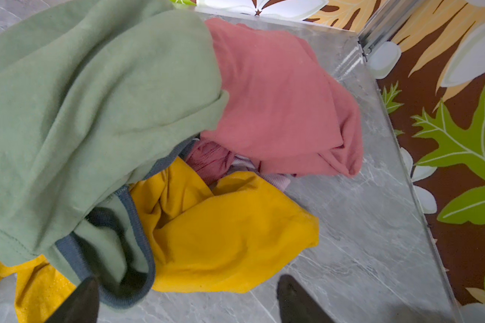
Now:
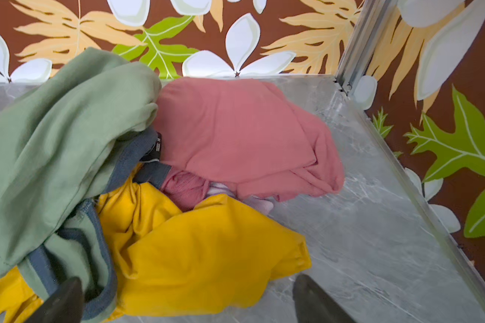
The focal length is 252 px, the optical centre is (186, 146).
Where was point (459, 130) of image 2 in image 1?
[473, 128]
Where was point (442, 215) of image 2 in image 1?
[422, 197]
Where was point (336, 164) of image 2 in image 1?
[359, 148]
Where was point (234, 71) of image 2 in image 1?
[256, 8]
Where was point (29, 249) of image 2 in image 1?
[58, 238]
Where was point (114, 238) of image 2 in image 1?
[148, 222]
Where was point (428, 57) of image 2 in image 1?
[470, 44]
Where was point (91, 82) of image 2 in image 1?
[137, 40]
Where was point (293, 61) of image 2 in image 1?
[323, 9]
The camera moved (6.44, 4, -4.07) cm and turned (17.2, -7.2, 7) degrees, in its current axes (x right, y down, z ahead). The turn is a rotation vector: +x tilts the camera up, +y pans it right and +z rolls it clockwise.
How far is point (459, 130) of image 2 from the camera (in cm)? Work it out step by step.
Same point in image 1: (473, 128)
Lens distortion: small
Corrected for the turn = (473, 128) rotated by (-17.2, 7.2, -7) degrees = (558, 164)
Disparity in x = 558 − 459 = 99 px
Pixels from centre = 558 − 186 = 372 px
Depth = (focal length × move right − pixels from centre × move ahead) / disparity = (252 × 6.44 − 372 × (-4.07)) / 99 = (1622.88 − (-1514.04)) / 99 = 3136.92 / 99 = 31.7 cm
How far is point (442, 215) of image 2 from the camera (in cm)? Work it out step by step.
Same point in image 1: (422, 197)
Lens distortion: small
Corrected for the turn = (422, 197) rotated by (-17.2, 7.2, -7) degrees = (533, 258)
Disparity in x = 533 − 442 = 91 px
Pixels from centre = 533 − 186 = 347 px
Depth = (focal length × move right − pixels from centre × move ahead) / disparity = (252 × 6.44 − 347 × (-4.07)) / 91 = (1622.88 − (-1412.29)) / 91 = 3035.17 / 91 = 33.4 cm
